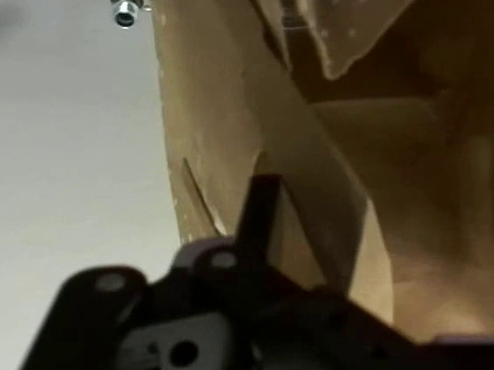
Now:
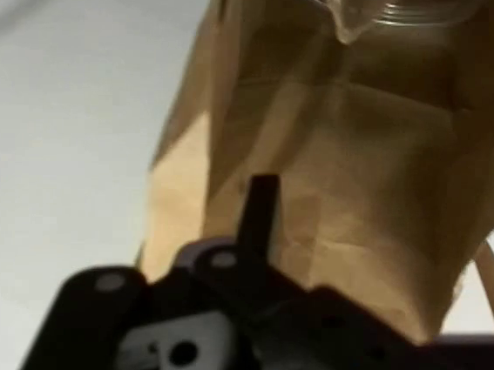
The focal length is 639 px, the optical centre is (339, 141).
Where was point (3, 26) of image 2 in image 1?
out of view
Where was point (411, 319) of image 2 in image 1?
hidden
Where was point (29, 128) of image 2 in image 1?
out of view
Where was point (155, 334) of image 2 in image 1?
on the gripper
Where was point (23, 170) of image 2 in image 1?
out of view
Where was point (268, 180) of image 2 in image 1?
on the gripper
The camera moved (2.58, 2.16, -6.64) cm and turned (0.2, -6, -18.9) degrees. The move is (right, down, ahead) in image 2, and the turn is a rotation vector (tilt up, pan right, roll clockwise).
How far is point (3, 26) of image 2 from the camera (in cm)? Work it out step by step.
In image 1: out of view, so can't triangulate
Estimated depth ~ 64.2 cm
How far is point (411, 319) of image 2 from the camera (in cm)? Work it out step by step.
In image 1: hidden, so can't triangulate
Estimated depth ~ 38.6 cm
